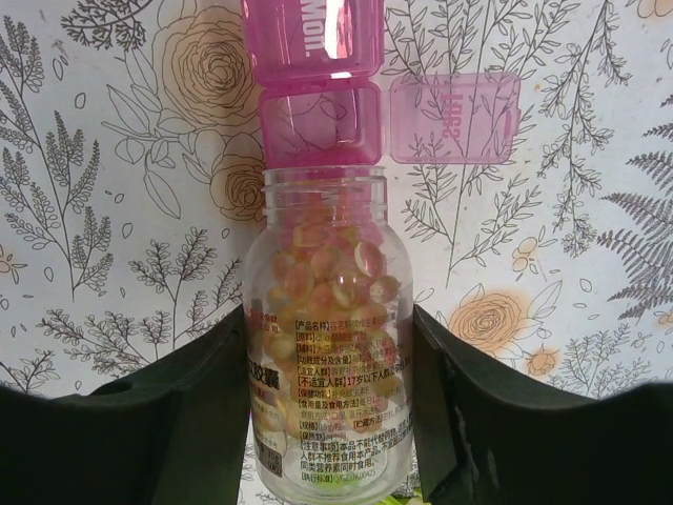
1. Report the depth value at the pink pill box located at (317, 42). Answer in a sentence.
The pink pill box located at (317, 42) lies at roughly 11.7 cm from the camera.
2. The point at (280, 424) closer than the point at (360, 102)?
Yes.
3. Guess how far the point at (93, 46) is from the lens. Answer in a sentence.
The range from the camera to the point at (93, 46) is 12.7 cm.
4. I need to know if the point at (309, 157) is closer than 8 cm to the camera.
No.
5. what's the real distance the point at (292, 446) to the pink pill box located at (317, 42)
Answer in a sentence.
As the crow flies, the point at (292, 446) to the pink pill box located at (317, 42) is 11.1 cm.
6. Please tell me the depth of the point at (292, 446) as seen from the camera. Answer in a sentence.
The point at (292, 446) is at a depth of 10.8 cm.
